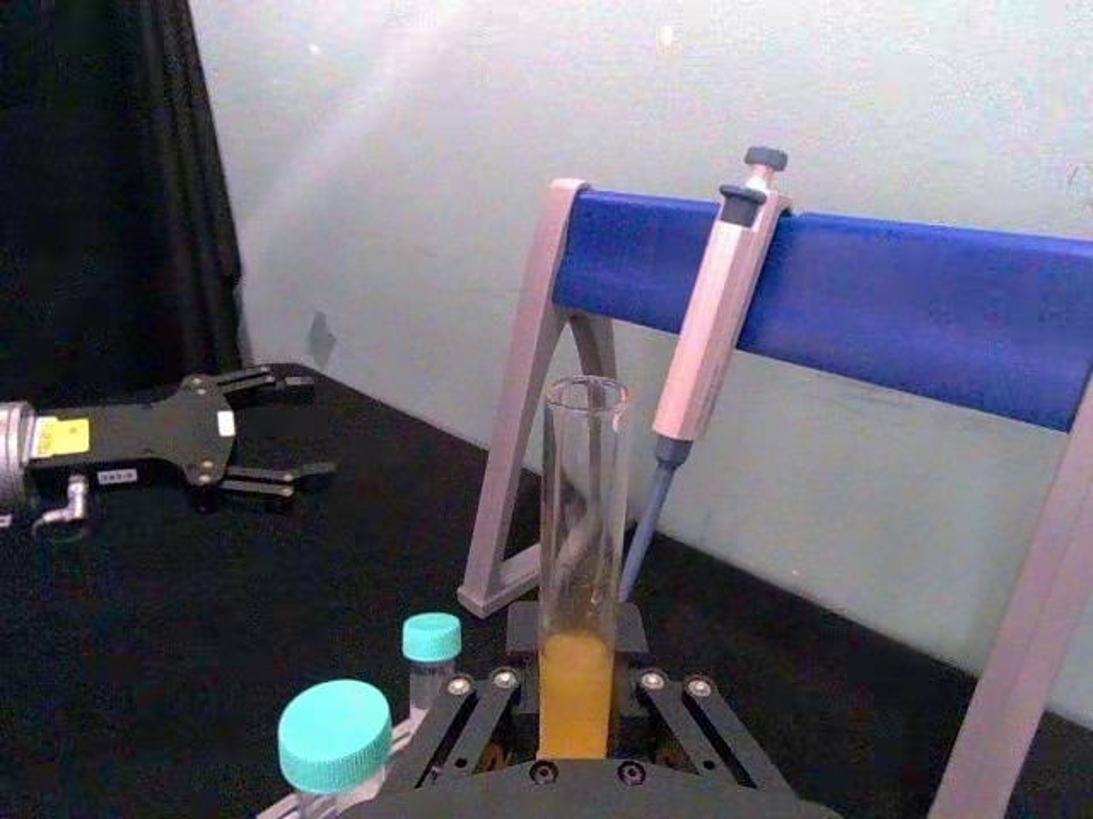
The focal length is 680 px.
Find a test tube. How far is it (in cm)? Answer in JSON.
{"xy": [578, 490], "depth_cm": 12.0}
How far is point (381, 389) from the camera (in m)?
0.777
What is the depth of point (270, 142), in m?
0.795
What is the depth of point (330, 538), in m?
0.512
